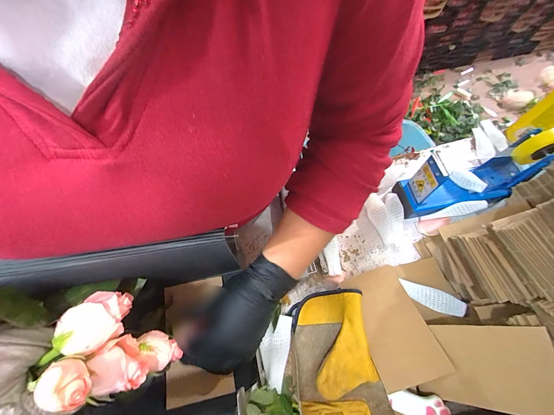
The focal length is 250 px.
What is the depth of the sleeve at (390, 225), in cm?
42.0
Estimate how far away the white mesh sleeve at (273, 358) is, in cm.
33.5
